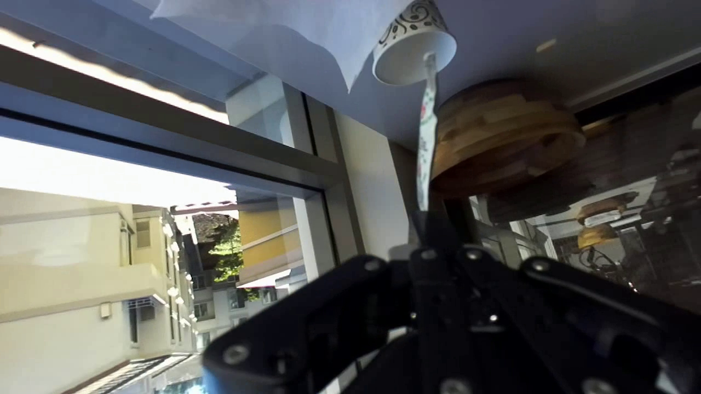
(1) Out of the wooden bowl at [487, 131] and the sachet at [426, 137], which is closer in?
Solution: sachet
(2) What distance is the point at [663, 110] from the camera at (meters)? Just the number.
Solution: 0.93
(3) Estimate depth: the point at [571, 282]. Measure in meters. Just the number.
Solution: 0.11
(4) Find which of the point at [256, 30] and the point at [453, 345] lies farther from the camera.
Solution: point at [256, 30]
